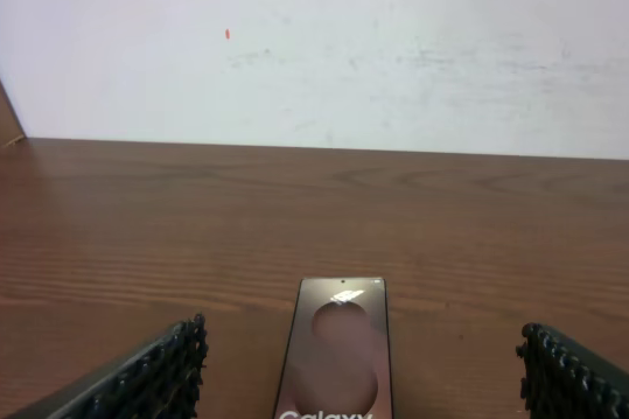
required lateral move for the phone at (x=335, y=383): Left
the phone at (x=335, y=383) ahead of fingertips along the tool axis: 11 centimeters
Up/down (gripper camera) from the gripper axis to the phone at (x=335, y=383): Down
